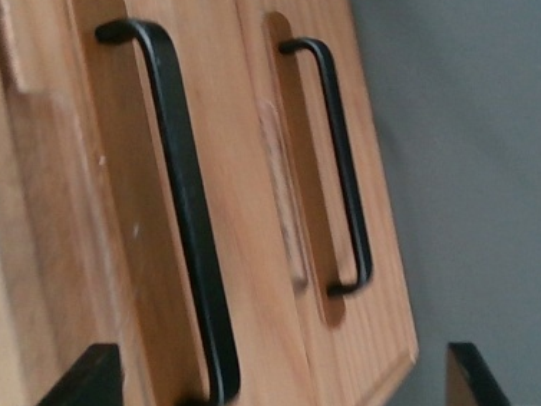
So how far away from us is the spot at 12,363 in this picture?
About 195 millimetres from the camera.
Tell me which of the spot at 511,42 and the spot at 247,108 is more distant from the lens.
The more distant is the spot at 511,42.
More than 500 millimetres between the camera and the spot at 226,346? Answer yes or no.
no
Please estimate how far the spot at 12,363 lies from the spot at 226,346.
It comes to 80 millimetres.
